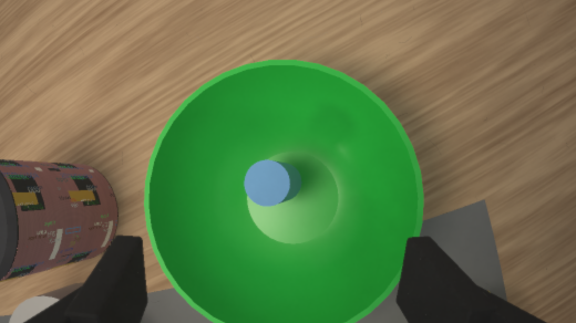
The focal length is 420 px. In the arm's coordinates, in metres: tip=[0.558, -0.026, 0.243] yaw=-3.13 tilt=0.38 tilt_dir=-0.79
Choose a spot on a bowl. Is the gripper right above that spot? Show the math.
Bowl: pixel (299, 240)
Where the gripper would land: (321, 220)
Error right in the picture ≈ -0.013 m
Error up in the picture ≈ -0.014 m
Picture right, in the arm's axes = (cos(yaw), sin(yaw)) = (cos(-3.13), sin(-3.13)) = (-1.000, -0.012)
Picture up, in the arm's axes = (-sin(yaw), cos(yaw)) = (0.012, -1.000)
Move = error right × picture right + error up × picture up = -0.013 × (-1.000, -0.012) + (-0.014) × (0.012, -1.000) = (0.013, 0.014) m
Goal = tip + move = (0.558, -0.026) + (0.013, 0.014) = (0.571, -0.012) m
Distance to move = √(0.013² + 0.014²) = 0.019 m
Lined up (within 0.02 m)? 0.019 < 0.02, so yes
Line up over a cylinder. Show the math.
Cylinder: pixel (271, 183)
Where the gripper would land: (321, 220)
Error right in the picture ≈ -0.022 m
Error up in the picture ≈ 0.023 m
Picture right, in the arm's axes = (cos(yaw), sin(yaw)) = (cos(-3.13), sin(-3.13)) = (-1.000, -0.012)
Picture up, in the arm's axes = (-sin(yaw), cos(yaw)) = (0.012, -1.000)
Move = error right × picture right + error up × picture up = -0.022 × (-1.000, -0.012) + 0.023 × (0.012, -1.000) = (0.022, -0.023) m
Goal = tip + move = (0.558, -0.026) + (0.022, -0.023) = (0.580, -0.049) m
Distance to move = √(0.022² + (-0.023)²) = 0.032 m
Lined up already (within 0.02 m)? 0.032 ≥ 0.02, so no
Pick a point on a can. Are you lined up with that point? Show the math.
Can: pixel (26, 217)
Where the gripper would land: (321, 220)
Error right in the picture ≈ -0.145 m
Error up in the picture ≈ 0.001 m
Picture right, in the arm's axes = (cos(yaw), sin(yaw)) = (cos(-3.13), sin(-3.13)) = (-1.000, -0.012)
Picture up, in the arm's axes = (-sin(yaw), cos(yaw)) = (0.012, -1.000)
Move = error right × picture right + error up × picture up = -0.145 × (-1.000, -0.012) + 0.001 × (0.012, -1.000) = (0.145, 0.001) m
Goal = tip + move = (0.558, -0.026) + (0.145, 0.001) = (0.703, -0.025) m
Distance to move = √(0.145² + 0.001²) = 0.145 m
Lined up (within 0.02 m)? 0.145 ≥ 0.02, so no
